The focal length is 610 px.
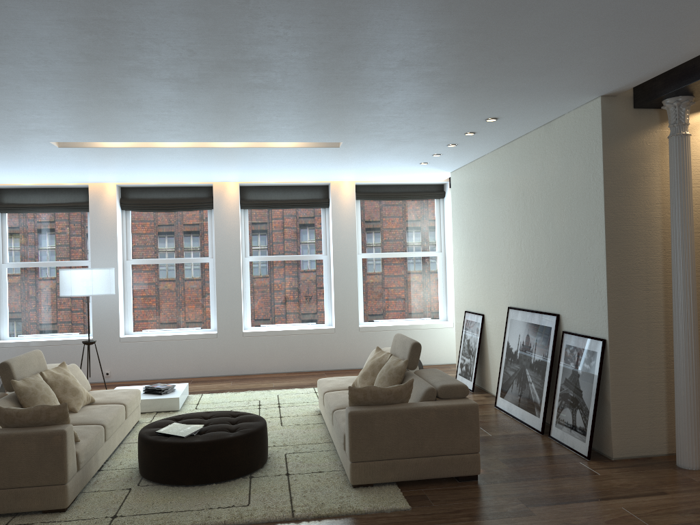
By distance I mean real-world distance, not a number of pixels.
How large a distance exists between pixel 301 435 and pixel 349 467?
4.98 ft

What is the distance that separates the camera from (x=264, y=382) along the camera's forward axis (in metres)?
8.81

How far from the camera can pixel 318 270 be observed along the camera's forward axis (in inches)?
393

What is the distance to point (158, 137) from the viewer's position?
6053 mm

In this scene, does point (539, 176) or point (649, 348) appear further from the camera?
point (539, 176)

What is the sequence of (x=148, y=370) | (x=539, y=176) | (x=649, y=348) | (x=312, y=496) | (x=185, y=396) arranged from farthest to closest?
(x=148, y=370), (x=185, y=396), (x=539, y=176), (x=649, y=348), (x=312, y=496)

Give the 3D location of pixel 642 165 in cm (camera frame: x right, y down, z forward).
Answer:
(243, -80, 504)

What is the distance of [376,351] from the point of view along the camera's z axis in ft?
20.9

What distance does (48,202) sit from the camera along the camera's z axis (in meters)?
9.33

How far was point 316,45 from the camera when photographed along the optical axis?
3680 mm

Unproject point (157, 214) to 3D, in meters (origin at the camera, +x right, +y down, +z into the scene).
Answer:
(-3.07, -0.77, 9.67)

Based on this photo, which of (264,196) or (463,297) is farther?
(264,196)

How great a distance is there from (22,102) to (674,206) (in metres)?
5.16

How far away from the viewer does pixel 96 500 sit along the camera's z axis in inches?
171

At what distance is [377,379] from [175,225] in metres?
5.45

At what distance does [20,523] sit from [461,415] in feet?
10.2

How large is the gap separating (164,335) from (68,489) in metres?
5.23

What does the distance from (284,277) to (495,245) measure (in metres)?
3.85

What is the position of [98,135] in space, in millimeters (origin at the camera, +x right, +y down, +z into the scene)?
(-2452, -1238, 5917)

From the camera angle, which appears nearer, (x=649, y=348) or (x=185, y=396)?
(x=649, y=348)

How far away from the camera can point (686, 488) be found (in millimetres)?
4318

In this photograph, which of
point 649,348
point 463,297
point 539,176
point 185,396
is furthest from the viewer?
point 463,297

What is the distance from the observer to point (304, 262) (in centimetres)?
996
